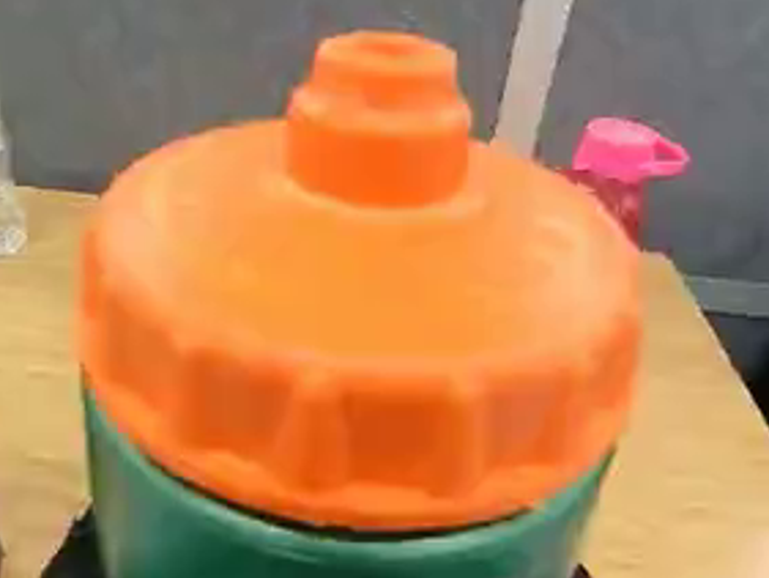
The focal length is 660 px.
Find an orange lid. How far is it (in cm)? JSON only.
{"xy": [362, 321], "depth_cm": 5.9}
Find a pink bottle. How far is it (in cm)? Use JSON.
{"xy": [617, 157], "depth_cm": 43.4}
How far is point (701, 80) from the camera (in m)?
0.582
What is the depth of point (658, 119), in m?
0.608
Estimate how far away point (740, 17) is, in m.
0.548
